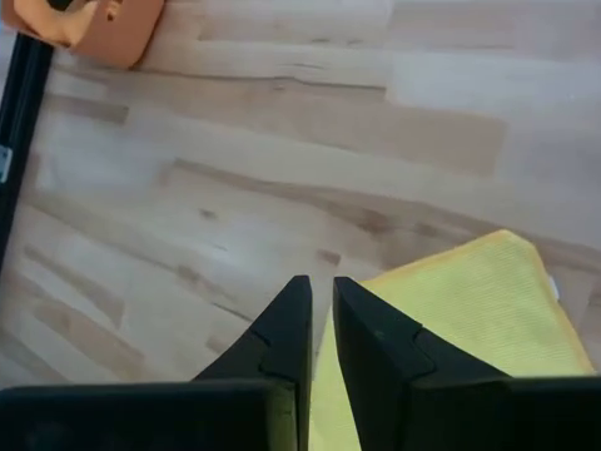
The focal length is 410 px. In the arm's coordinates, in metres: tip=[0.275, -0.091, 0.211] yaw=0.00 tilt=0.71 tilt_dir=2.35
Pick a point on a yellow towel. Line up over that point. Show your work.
Yellow towel: pixel (473, 290)
Where the gripper would land: (463, 280)
Offset right in the picture ≈ 0.007 m
Offset up in the picture ≈ -0.007 m
Picture right, in the arm's axes = (cos(yaw), sin(yaw)) = (cos(0.00), sin(0.00)) = (1.000, 0.000)
Picture up, in the arm's axes = (-sin(yaw), cos(yaw)) = (0.000, 1.000)
Move = offset right · picture right + offset up · picture up = 0.007 · (1.000, 0.000) + (-0.007) · (0.000, 1.000) = (0.007, -0.007) m
Goal = tip + move = (0.275, -0.091) + (0.007, -0.007) = (0.282, -0.098) m
Distance to move = √(0.007² + (-0.007)²) = 0.010 m
Lined up before moving (within 0.02 m)? 0.010 < 0.02, so yes
